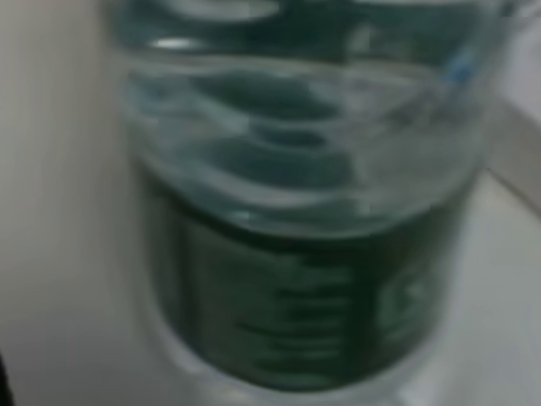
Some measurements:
The surface at (x=161, y=405) sits 24 cm from the camera.
Along the camera's viewing axis, the surface at (x=48, y=144) is 28 cm out.
The depth of the surface at (x=134, y=363) is 25 cm.
